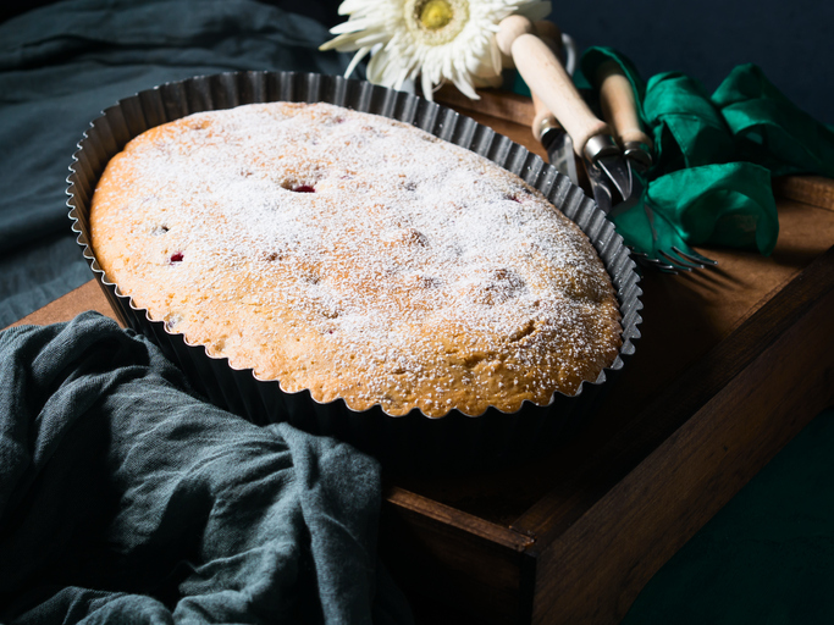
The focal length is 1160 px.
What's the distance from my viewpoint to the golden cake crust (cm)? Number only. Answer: 53.0
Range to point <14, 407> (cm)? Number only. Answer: 46.9
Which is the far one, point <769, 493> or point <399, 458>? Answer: point <769, 493>
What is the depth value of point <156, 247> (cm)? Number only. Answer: 54.4
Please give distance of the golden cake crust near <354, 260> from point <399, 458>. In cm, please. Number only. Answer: 10.0
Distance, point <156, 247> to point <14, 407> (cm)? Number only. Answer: 11.0
